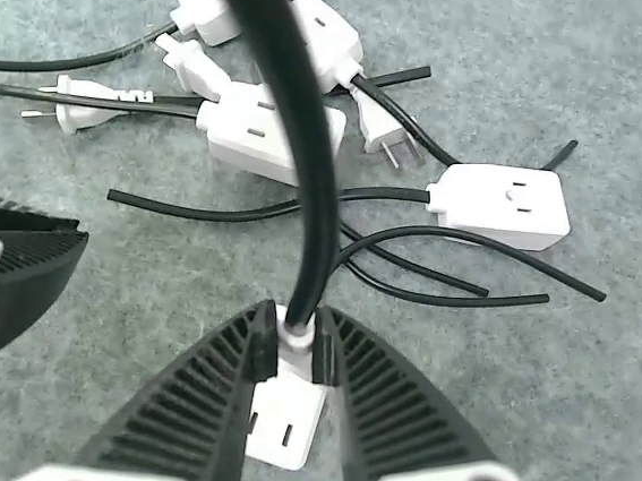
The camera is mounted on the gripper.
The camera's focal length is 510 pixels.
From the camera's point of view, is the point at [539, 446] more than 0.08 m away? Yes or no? yes
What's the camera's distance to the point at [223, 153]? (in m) 0.201
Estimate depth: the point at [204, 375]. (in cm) 10.0
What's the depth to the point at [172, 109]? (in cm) 22.5
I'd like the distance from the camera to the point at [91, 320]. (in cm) 19.5
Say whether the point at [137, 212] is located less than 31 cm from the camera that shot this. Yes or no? yes
